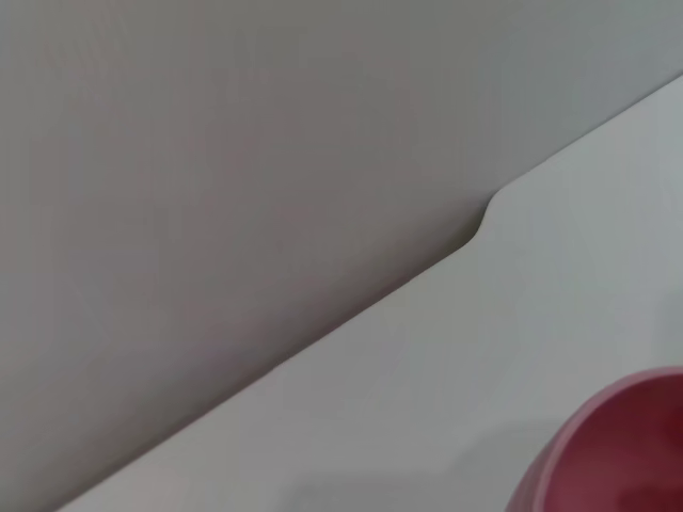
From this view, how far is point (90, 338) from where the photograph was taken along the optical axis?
323mm

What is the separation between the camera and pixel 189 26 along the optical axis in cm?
25.7

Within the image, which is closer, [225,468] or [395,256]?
[225,468]

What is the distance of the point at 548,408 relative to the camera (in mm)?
339

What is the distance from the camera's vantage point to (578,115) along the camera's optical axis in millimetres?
470

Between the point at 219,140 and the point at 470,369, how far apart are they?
0.603ft

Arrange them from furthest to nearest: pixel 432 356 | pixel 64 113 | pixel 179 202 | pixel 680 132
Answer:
pixel 680 132, pixel 432 356, pixel 179 202, pixel 64 113

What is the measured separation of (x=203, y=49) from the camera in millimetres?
267

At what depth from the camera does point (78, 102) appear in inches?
9.85

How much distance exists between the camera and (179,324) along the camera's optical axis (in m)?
0.35

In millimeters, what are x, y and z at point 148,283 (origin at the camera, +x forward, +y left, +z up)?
(323, 92, -12)

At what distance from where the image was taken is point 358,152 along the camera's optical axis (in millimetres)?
355

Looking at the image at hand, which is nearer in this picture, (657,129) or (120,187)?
(120,187)

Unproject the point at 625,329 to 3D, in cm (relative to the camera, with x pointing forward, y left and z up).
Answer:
(36.5, -16.2, -3.9)

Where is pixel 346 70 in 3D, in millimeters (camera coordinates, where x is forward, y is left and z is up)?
(317, -6, 92)

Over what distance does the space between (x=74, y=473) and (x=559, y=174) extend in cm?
36.9

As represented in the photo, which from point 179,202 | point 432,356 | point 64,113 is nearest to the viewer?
point 64,113

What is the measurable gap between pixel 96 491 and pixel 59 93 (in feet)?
0.69

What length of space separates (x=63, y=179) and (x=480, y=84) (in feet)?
0.78

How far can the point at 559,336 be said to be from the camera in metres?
0.37

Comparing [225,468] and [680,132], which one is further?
[680,132]

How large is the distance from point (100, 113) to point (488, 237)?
263 mm

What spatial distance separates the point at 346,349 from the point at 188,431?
10.0 centimetres
